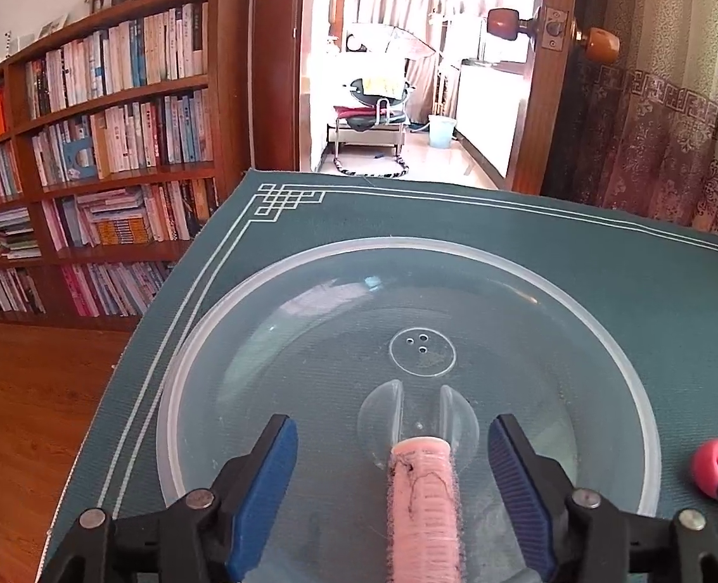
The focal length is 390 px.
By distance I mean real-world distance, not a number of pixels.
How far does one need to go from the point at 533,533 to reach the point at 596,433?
125 millimetres

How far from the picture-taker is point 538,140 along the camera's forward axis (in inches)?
16.91

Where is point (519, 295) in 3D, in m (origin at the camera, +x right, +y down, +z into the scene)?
(0.094, 0.001, 0.214)

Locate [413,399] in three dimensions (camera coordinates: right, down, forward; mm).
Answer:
(27, 54, 187)

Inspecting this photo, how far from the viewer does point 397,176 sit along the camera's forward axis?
278.1 centimetres

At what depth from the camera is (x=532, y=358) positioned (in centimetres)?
20.5

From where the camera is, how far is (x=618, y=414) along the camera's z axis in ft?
0.503

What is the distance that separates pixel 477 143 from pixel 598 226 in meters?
3.183

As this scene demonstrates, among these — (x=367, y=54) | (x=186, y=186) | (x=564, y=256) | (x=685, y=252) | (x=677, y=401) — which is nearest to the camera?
(x=677, y=401)

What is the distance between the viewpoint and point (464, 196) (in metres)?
0.404

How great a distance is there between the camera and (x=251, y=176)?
423mm

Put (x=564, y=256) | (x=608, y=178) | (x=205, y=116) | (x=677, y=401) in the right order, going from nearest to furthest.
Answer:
(x=677, y=401), (x=564, y=256), (x=608, y=178), (x=205, y=116)

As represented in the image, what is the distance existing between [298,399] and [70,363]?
1.434 meters

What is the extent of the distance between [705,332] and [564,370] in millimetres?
190

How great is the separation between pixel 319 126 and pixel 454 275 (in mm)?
2848

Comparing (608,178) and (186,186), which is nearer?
(608,178)

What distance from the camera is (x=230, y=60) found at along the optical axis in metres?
0.849

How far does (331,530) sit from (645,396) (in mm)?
162

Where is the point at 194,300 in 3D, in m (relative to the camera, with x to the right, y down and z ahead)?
(-0.115, 0.005, 0.255)

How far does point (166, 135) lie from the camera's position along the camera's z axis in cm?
94.6

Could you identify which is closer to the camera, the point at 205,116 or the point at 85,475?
the point at 85,475

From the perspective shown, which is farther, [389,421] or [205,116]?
[205,116]

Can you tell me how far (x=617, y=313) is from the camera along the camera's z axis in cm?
25.4
